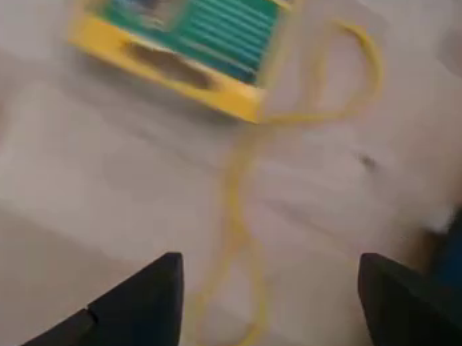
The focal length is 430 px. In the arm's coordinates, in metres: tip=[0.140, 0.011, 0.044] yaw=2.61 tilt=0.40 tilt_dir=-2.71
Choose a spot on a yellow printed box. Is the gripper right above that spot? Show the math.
Yellow printed box: at (183, 20)
Spot straight below the gripper: (225, 240)
Offset right in the image ~ -0.018 m
Offset up in the image ~ 0.080 m
Image right, in the arm's axes = (cos(yaw), sin(yaw)) = (cos(2.61), sin(2.61)) = (-0.862, 0.507)
Image up, in the arm's axes = (-sin(yaw), cos(yaw)) = (-0.507, -0.862)
Move = offset right * image right + offset up * image up = -0.018 * (-0.862, 0.507) + 0.080 * (-0.507, -0.862) = (-0.025, -0.078) m
Target = tip + move = (0.140, 0.011) + (-0.025, -0.078) = (0.115, -0.067) m
Length of the move = sqrt((-0.025)**2 + (-0.078)**2) = 0.082 m
Lined up (within 0.02 m)? 0.082 >= 0.02, so no
